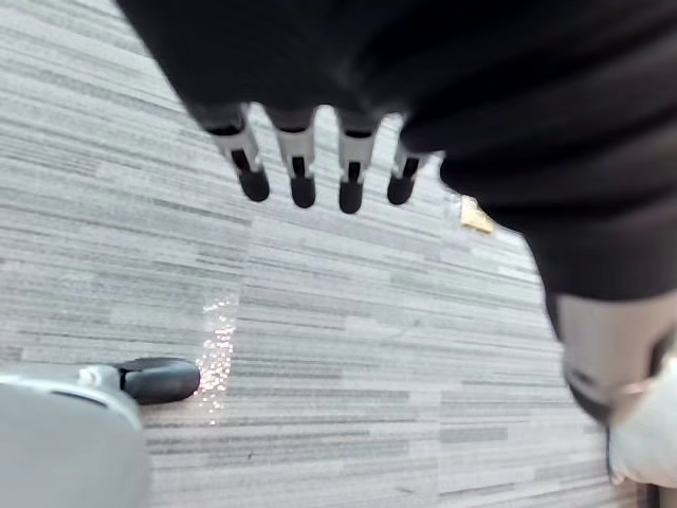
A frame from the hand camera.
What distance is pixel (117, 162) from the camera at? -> 576 millimeters.
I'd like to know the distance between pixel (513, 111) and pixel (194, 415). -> Roughly 642 millimeters.
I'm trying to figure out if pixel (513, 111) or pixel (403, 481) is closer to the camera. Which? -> It looks like pixel (513, 111) is nearer.
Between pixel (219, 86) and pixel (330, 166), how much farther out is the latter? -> By about 691 millimeters.
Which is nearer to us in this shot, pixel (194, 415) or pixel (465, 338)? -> Pixel (194, 415) is nearer the lens.
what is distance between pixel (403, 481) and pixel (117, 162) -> Around 851 millimeters.
